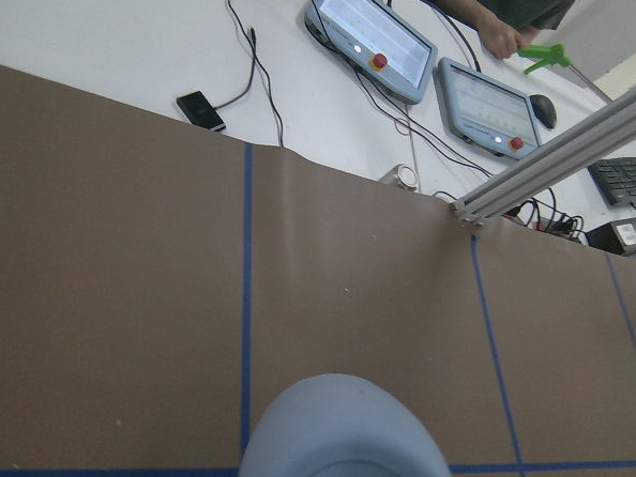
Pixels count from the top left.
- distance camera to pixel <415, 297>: 69.6 cm.
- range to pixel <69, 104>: 56.9 cm.
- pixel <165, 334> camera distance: 51.2 cm.
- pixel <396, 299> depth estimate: 67.9 cm.
